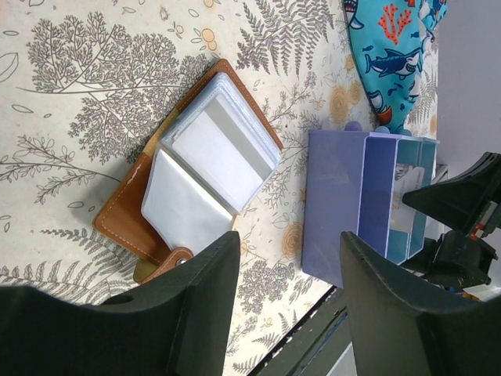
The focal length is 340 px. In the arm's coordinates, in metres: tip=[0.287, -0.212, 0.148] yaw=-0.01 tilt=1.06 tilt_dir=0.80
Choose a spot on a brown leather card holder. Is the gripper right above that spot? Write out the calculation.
Brown leather card holder: pixel (120, 222)
Where the gripper would land: (154, 198)
Error right in the image ≈ -0.023 m
Error up in the image ≈ -0.012 m
Image right, in the arm's axes = (cos(yaw), sin(yaw)) = (cos(-0.01), sin(-0.01)) = (1.000, -0.010)
Image up, in the arm's axes = (-sin(yaw), cos(yaw)) = (0.010, 1.000)
Move = error right · image right + error up · image up = -0.023 · (1.000, -0.010) + (-0.012) · (0.010, 1.000) = (-0.023, -0.012) m
Goal = tip + move = (0.287, -0.212) + (-0.023, -0.012) = (0.264, -0.224) m
Length of the move = √((-0.023)² + (-0.012)²) = 0.026 m
Lined up (within 0.02 m)? 0.026 ≥ 0.02, so no
